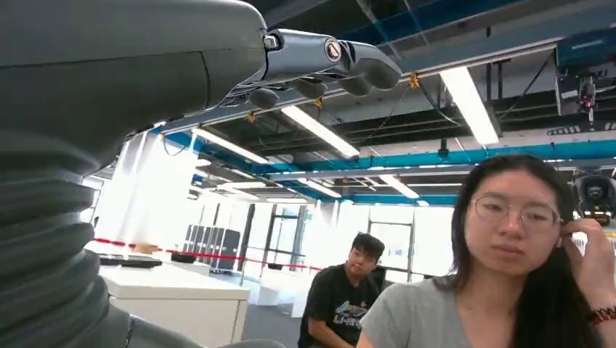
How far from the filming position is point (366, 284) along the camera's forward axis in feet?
6.483

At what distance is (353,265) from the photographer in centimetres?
188.1

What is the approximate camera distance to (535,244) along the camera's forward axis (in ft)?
1.557

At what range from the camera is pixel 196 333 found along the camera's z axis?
1.457 ft
